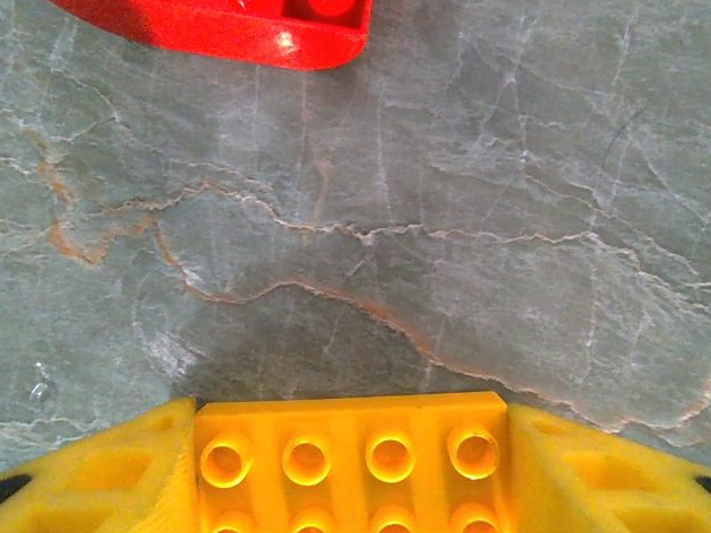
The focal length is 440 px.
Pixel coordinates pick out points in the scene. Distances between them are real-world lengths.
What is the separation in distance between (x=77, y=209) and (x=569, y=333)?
0.371 feet

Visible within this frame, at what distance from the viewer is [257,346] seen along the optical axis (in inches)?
3.86

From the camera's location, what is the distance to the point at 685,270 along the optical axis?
0.096 m

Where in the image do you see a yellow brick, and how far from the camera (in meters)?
(352, 459), 0.083 meters

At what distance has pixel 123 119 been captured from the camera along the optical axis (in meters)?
0.098

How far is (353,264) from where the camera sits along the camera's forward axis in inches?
3.84

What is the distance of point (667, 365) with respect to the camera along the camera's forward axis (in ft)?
0.316

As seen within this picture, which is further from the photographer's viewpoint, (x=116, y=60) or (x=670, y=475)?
(x=116, y=60)

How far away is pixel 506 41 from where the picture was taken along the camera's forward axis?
3.81 inches

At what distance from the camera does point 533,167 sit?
0.097 metres

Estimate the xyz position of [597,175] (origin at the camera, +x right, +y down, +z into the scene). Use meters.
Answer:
(0.054, -0.020, 0.097)

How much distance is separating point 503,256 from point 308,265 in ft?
0.141

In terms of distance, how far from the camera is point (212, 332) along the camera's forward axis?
9.8 centimetres

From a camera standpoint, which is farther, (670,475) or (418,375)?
(418,375)

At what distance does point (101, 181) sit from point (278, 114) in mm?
43

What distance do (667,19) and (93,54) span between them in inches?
5.07

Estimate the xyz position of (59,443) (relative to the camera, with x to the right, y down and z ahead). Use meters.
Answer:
(-0.066, 0.040, 0.099)
